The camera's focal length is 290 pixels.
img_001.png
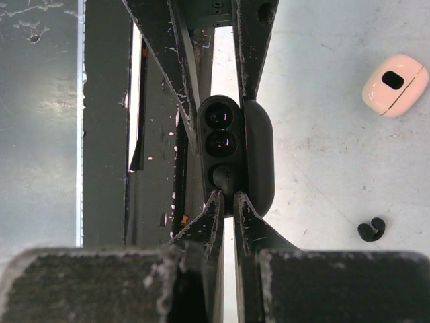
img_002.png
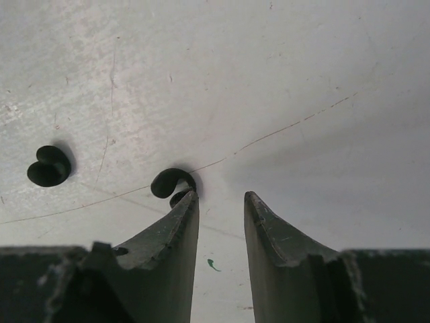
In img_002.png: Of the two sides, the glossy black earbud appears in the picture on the left.
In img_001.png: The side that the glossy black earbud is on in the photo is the right.
